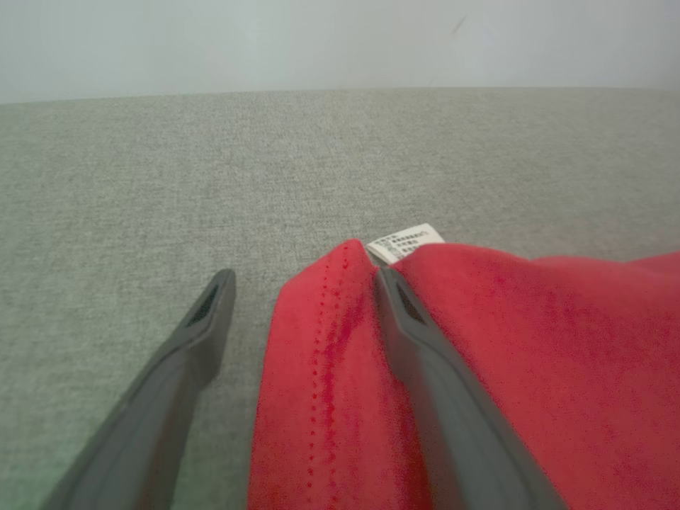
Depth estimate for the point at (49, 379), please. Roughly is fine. about 8 centimetres
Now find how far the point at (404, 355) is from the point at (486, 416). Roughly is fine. about 2 centimetres
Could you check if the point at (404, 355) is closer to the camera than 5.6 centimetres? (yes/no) no
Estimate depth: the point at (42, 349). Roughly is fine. about 8 centimetres
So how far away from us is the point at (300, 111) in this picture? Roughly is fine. about 19 centimetres
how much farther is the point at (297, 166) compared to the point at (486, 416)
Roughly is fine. about 9 centimetres
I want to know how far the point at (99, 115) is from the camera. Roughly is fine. about 17 centimetres
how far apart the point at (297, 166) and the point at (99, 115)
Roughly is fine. about 12 centimetres
